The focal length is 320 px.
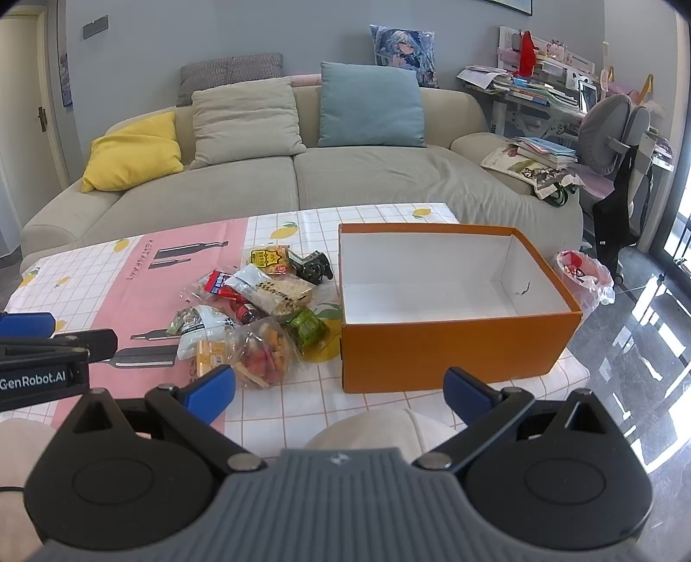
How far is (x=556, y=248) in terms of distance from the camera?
963 mm

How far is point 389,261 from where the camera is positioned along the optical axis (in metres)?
0.513

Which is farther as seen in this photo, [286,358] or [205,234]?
[205,234]

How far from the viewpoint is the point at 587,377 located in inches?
14.77

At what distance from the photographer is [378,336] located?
31.4 centimetres

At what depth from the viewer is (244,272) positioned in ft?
1.651

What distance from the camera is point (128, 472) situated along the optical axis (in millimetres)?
46

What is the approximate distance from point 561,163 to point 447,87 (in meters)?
0.836

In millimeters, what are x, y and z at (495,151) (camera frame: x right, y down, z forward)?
(638, -578, 1140)

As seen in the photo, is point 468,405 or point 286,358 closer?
point 468,405

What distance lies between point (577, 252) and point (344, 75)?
116.2 centimetres

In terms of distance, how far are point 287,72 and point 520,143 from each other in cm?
110.0

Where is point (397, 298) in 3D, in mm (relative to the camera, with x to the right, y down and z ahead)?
(89, 12, 512)

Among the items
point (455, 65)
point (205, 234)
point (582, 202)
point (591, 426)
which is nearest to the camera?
point (591, 426)

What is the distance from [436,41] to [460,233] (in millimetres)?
1464

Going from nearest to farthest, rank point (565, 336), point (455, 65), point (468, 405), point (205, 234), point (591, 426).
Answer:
point (591, 426) → point (468, 405) → point (565, 336) → point (205, 234) → point (455, 65)

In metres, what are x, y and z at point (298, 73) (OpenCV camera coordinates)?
(-0.205, -1.049, 1.300)

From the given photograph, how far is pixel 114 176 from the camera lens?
3.122ft

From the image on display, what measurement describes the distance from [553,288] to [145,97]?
1811 millimetres

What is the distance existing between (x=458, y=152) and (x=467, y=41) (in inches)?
28.64

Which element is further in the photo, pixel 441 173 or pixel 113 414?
pixel 441 173

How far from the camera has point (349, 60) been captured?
4.237 ft

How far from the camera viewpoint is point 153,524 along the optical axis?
0.116 ft
